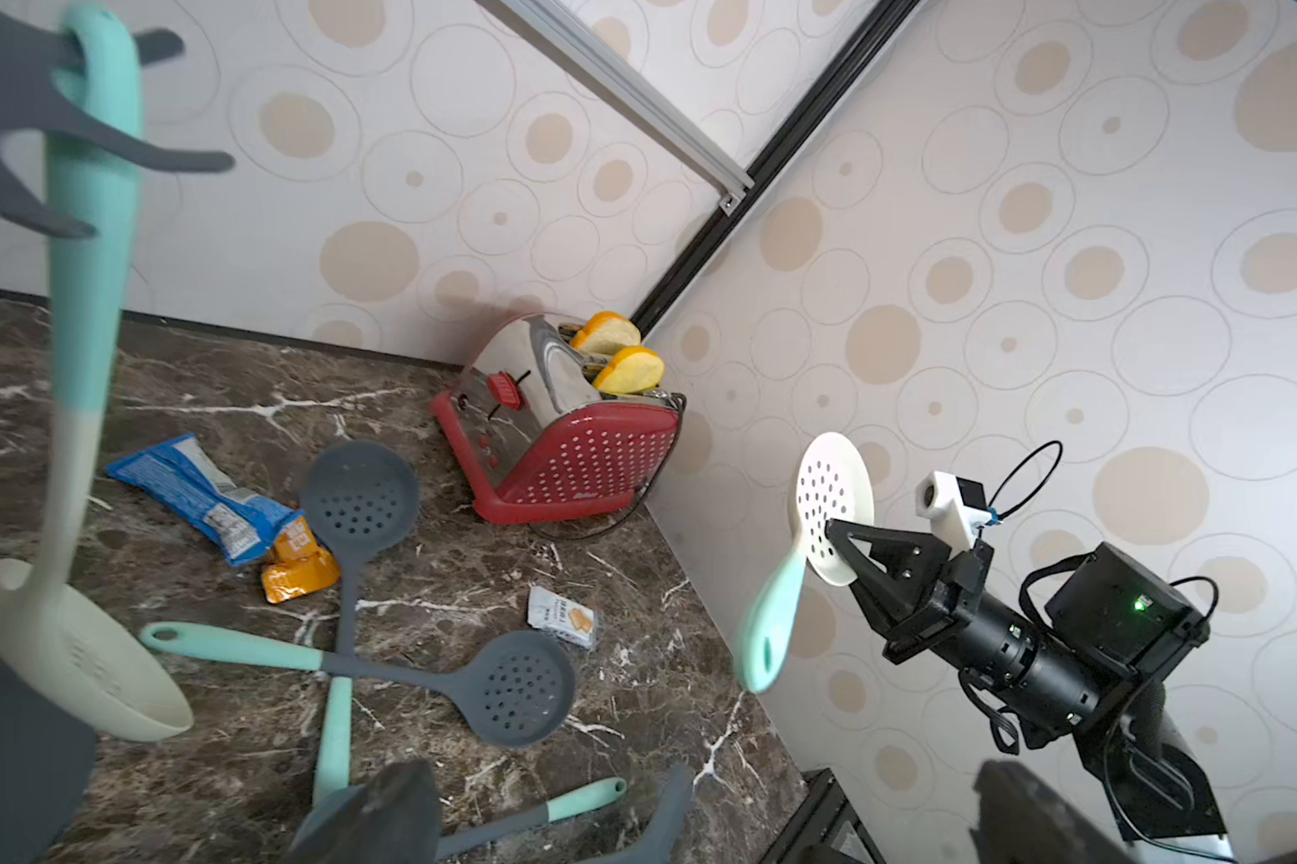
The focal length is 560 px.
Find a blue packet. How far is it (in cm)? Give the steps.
Position in the image: (171, 468)
Edges: (143, 449), (272, 543)
Apparent size = √((272 − 143)² + (543 − 449)²) = 160 px
Real size ≈ 12.1 cm
Depth = focal length × real size / apparent size = 560 × 12.1 / 160 = 42.4 cm
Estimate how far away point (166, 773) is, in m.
0.35
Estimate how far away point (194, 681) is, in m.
0.39
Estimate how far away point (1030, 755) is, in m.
0.71
